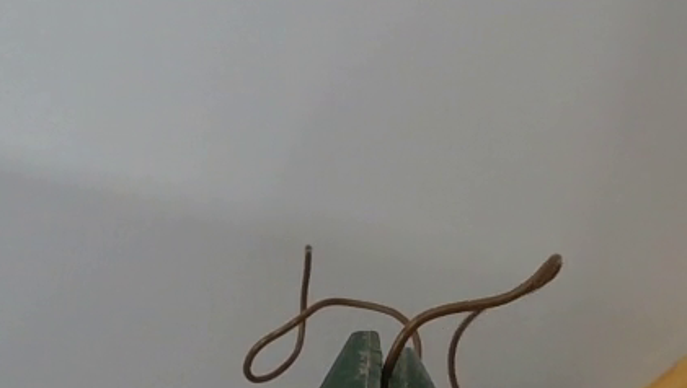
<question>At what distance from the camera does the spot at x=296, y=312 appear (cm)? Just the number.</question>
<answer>59.2</answer>
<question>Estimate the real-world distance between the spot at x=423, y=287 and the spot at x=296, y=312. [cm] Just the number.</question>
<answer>11.1</answer>
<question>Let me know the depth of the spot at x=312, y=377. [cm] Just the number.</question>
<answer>62.0</answer>
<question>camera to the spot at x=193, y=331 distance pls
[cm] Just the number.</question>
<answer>58.6</answer>
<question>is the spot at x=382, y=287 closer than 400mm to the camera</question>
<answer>no</answer>
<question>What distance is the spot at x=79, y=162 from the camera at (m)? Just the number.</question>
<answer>0.518</answer>
